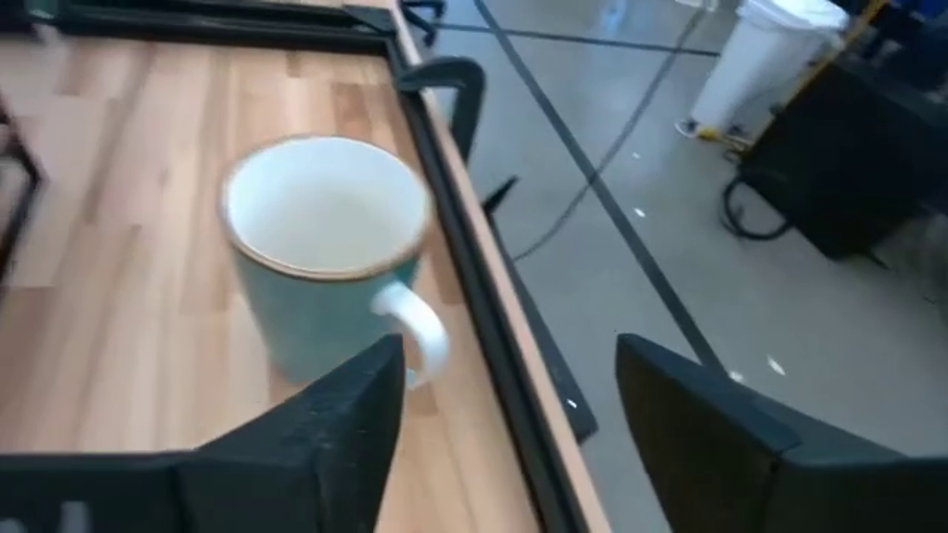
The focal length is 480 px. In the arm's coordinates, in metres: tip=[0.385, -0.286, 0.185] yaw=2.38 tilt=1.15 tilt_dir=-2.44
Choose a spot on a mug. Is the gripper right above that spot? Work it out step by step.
Mug: pixel (329, 243)
Where the gripper would land: below the image
Error right in the image ≈ -0.058 m
Error up in the image ≈ 0.090 m
Image right, in the arm's axes = (cos(yaw), sin(yaw)) = (cos(2.38), sin(2.38)) = (-0.724, 0.690)
Image up, in the arm's axes = (-sin(yaw), cos(yaw)) = (-0.690, -0.724)
Move = error right × image right + error up × image up = -0.058 × (-0.724, 0.690) + 0.090 × (-0.690, -0.724) = (-0.020, -0.105) m
New position = tip + move = (0.385, -0.286) + (-0.020, -0.105) = (0.365, -0.391) m
Distance to move = √((-0.020)² + (-0.105)²) = 0.107 m
Lined up (within 0.02 m)? 0.107 ≥ 0.02, so no
